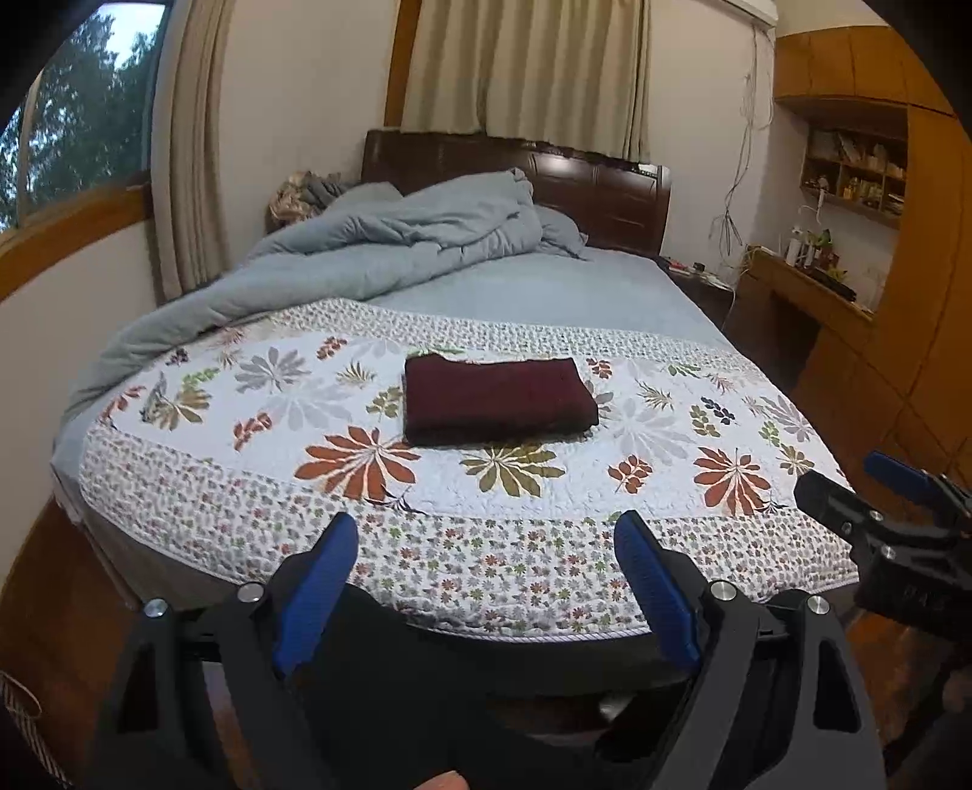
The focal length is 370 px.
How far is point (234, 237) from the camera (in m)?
1.44
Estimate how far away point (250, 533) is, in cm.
38.6
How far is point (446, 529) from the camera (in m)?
0.45
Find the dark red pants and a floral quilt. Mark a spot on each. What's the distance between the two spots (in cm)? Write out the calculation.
Dark red pants: at (496, 398), depth ~ 62.5 cm
Floral quilt: at (668, 438), depth ~ 63.6 cm
Gap in the image plane ~ 33.1 cm
Depth gap = 63.6 - 62.5 = 1.1 cm
Total distance = sqrt(gap in the image plane**2 + depth gap**2) = sqrt(33.1**2 + 1.1**2) = 33.1 cm
